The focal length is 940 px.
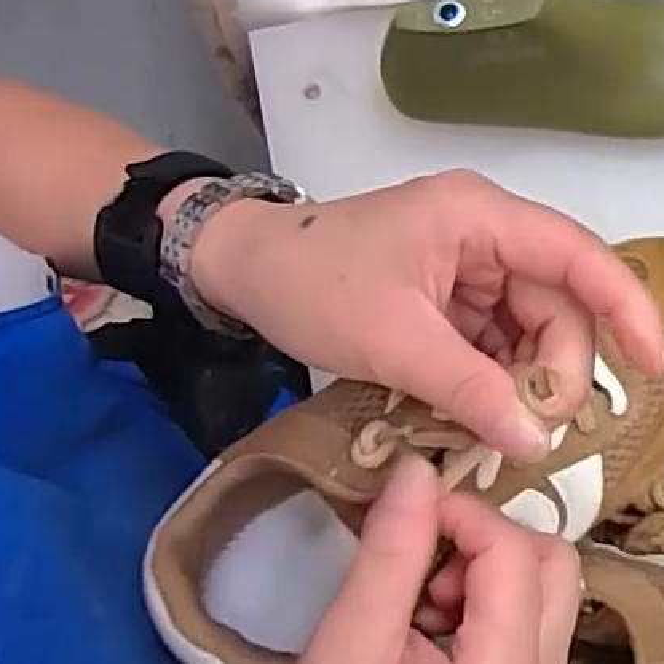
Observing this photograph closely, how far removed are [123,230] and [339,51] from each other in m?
0.28

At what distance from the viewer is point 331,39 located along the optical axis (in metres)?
0.55

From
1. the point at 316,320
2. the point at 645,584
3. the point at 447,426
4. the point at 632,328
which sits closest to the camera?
the point at 632,328

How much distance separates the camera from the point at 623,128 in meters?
0.52

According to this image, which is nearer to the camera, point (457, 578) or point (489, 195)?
point (489, 195)

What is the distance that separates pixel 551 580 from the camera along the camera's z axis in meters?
0.27

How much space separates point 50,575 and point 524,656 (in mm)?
127

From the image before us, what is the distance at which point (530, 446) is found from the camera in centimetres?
24.4

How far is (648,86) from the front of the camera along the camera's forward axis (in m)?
0.50

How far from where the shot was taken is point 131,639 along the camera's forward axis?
0.970 ft

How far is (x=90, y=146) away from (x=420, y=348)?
17.3 cm

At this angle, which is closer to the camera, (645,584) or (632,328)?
(632,328)

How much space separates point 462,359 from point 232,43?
0.42 m

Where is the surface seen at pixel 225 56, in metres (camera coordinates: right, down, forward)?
(-0.072, -0.188, 0.633)

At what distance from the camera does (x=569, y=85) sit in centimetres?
49.6

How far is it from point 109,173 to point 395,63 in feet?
0.68

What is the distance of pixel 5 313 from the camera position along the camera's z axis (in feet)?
0.92

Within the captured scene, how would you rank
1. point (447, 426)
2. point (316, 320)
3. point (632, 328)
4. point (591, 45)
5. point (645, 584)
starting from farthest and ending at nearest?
point (591, 45)
point (645, 584)
point (447, 426)
point (316, 320)
point (632, 328)

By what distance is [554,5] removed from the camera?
0.47 metres

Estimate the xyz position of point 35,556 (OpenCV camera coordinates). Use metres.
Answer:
(-0.078, 0.059, 0.262)

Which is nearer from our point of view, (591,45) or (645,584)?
(645,584)

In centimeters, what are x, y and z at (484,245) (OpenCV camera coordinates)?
(4.1, -2.3, 24.9)

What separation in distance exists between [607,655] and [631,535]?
5.3cm
